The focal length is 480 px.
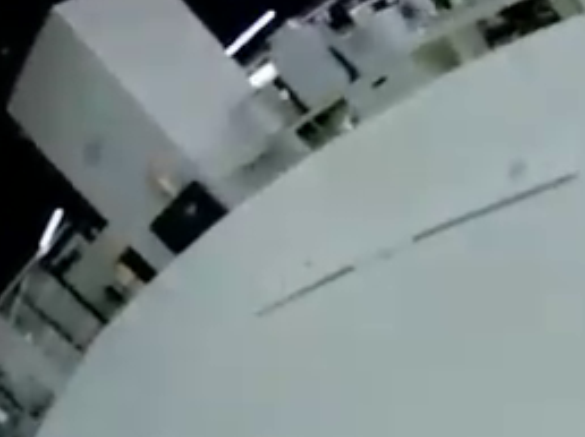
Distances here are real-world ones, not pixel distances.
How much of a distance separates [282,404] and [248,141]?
257.4cm

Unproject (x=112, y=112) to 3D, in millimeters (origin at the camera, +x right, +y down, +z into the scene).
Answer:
(-1135, -724, 2811)

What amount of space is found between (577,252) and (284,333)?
229mm

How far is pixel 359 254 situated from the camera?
0.377 metres

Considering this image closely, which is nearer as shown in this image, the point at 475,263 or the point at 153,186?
the point at 475,263

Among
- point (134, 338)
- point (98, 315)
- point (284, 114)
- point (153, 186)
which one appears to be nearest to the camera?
point (134, 338)

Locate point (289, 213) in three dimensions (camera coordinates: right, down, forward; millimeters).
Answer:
(-5, -7, 711)

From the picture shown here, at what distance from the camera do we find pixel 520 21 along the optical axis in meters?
4.188

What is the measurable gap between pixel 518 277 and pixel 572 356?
0.068 m

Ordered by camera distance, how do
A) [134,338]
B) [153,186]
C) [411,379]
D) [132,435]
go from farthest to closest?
1. [153,186]
2. [134,338]
3. [132,435]
4. [411,379]

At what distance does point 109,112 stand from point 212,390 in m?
2.808

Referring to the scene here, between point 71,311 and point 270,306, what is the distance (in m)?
6.274

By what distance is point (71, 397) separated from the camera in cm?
113.7

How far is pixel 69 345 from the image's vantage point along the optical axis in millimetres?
5648

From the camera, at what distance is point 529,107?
0.411m

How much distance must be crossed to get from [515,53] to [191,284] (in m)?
0.669

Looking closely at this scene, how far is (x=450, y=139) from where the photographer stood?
0.476 meters

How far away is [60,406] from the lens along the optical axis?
1.232 meters

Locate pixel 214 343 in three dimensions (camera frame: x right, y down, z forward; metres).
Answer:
(-0.083, 0.124, 0.480)

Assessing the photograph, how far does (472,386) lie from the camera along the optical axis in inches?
6.90

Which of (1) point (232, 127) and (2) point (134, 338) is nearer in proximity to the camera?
(2) point (134, 338)

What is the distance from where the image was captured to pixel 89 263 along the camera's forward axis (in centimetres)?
577.2

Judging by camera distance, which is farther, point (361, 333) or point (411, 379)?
point (361, 333)
